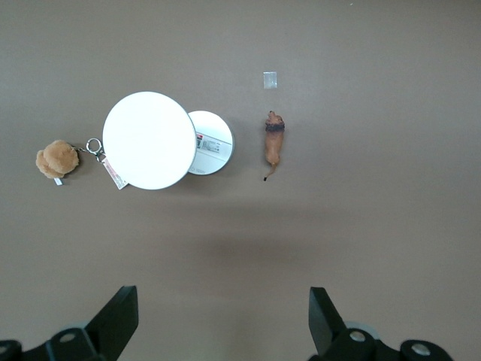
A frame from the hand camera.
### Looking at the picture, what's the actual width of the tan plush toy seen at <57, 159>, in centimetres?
7 cm

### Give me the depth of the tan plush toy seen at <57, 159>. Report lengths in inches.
22 in

